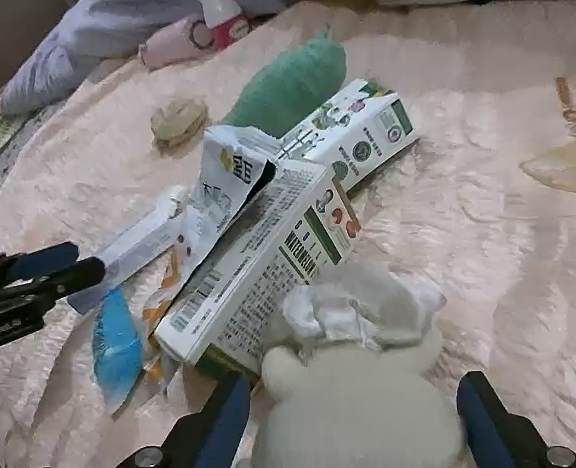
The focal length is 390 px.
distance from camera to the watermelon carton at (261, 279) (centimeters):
15
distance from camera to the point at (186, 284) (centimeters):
15
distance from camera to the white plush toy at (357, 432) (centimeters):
9
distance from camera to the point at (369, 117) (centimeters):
20
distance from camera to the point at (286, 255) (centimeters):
16
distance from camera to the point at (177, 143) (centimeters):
38
